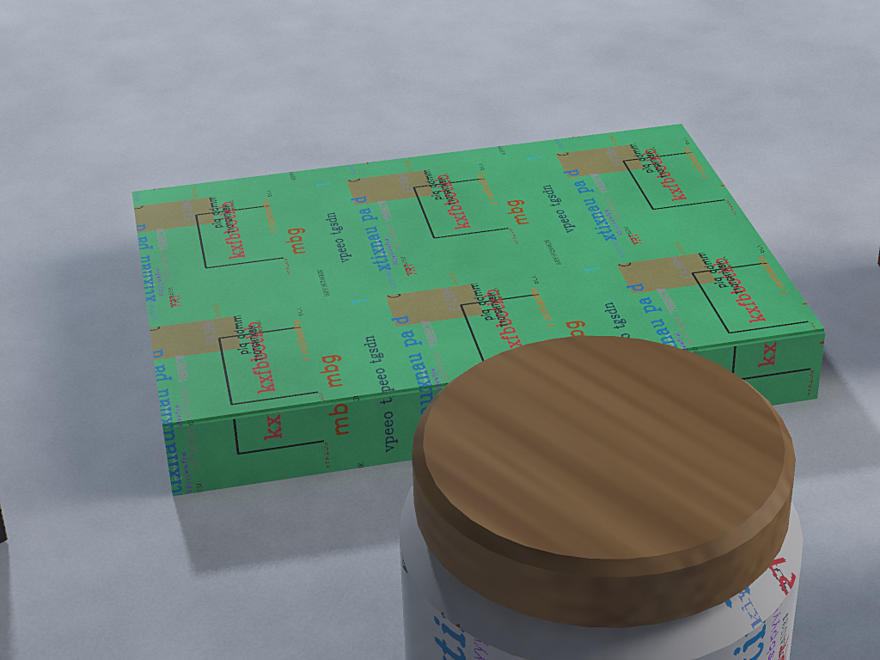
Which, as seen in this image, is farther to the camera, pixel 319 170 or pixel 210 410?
pixel 319 170

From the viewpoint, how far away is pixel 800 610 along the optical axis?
0.436 meters

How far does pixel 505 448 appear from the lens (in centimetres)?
30.2

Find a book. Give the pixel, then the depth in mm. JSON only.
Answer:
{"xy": [436, 287], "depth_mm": 517}

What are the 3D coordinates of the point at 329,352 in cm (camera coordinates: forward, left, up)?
(49.1, 3.1, -0.6)

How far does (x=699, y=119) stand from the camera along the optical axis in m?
0.651

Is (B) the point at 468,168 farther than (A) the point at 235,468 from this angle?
Yes

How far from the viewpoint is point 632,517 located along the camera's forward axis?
28.6 cm

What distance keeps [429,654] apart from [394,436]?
0.178m

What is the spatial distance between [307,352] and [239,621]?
8.6 centimetres

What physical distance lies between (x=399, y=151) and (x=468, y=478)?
13.90 inches

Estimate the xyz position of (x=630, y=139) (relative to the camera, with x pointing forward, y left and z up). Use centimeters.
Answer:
(58.9, -6.4, 6.4)

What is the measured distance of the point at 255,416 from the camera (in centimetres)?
46.9

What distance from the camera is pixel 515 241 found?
0.537m

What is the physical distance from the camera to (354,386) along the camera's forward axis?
0.477 metres

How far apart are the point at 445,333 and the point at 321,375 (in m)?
0.039

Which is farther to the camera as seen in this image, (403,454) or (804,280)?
(804,280)

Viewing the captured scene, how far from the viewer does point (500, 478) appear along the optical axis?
295 mm
